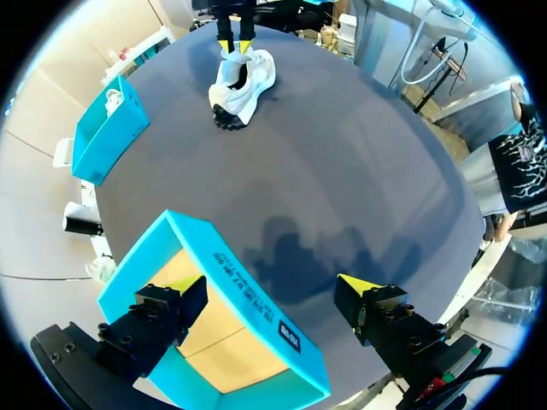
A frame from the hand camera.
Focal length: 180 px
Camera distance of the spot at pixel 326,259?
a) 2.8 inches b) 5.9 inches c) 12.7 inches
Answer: c
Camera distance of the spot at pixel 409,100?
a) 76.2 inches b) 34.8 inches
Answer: b
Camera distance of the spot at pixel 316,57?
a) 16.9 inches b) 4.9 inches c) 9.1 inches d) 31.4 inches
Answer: a
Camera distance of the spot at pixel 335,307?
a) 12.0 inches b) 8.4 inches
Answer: a
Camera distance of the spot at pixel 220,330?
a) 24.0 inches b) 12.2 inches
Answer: b
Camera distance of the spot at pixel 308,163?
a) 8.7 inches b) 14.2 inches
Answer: b
